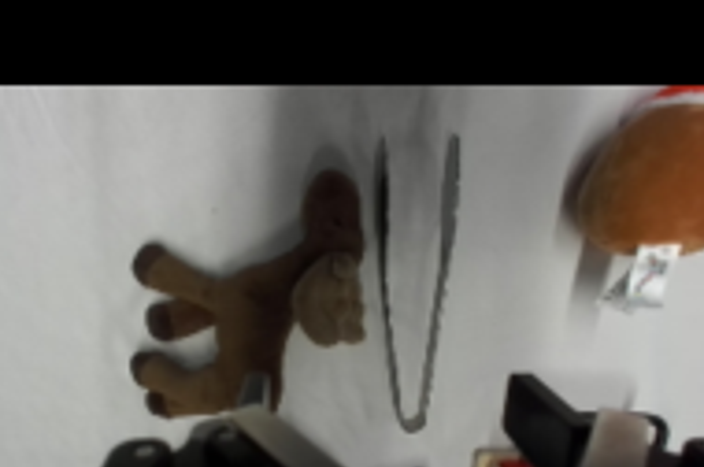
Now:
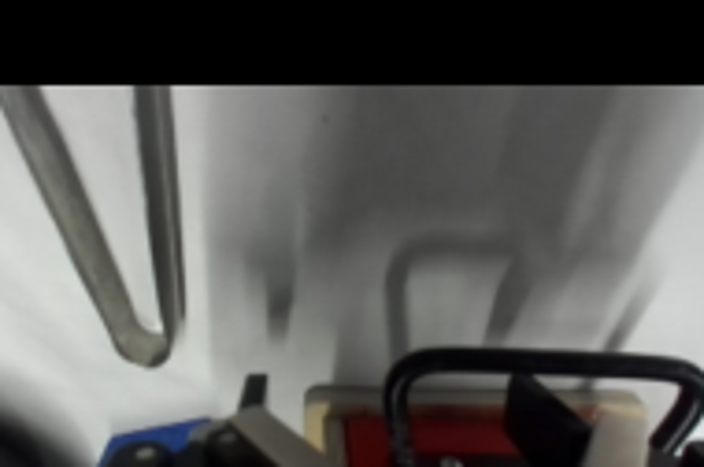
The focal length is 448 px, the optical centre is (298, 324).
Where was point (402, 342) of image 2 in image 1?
hidden
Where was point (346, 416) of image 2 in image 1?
[494, 458]
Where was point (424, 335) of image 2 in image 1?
hidden
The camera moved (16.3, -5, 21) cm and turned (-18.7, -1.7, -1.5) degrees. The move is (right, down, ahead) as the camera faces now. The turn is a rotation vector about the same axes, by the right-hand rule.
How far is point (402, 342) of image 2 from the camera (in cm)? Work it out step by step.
In image 1: hidden, so can't triangulate
Estimated depth ≈ 18.8 cm
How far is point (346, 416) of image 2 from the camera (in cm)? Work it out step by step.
In image 1: (494, 458)
Lens distortion: small
Corrected for the turn = (494, 458) rotated by (18.7, 1.7, 1.5) degrees = (500, 314)
Disparity in x = 500 − 346 = 154 px
Pixels from centre = 500 − 298 = 202 px
Depth = (focal length × move right − pixels from centre × move ahead) ÷ disparity = (448 × 16.3 − 202 × 21) ÷ 154 = (7302.4 − 4242) ÷ 154 = 3060.4 ÷ 154 = 19.9 cm
